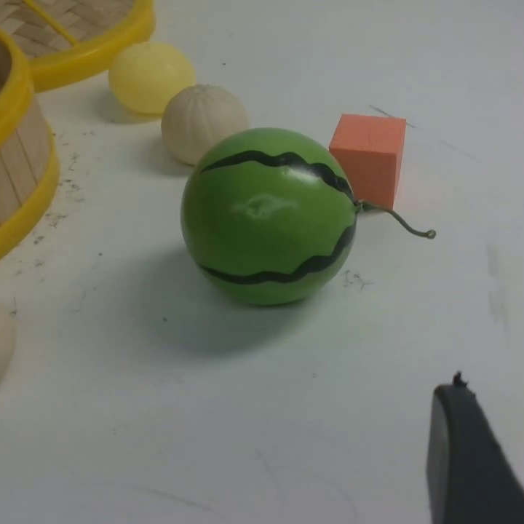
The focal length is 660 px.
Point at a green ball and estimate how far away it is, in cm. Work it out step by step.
Position in the image: (268, 215)
Endpoints: (212, 146), (324, 283)
Apparent size = √((324 - 212)² + (283 - 146)²) = 177 px
Real size ≈ 7.2 cm
Depth = focal length × real size / apparent size = 660 × 7.2 / 177 = 26.8 cm
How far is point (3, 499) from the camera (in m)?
0.239
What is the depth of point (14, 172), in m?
0.328
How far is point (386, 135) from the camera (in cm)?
32.3
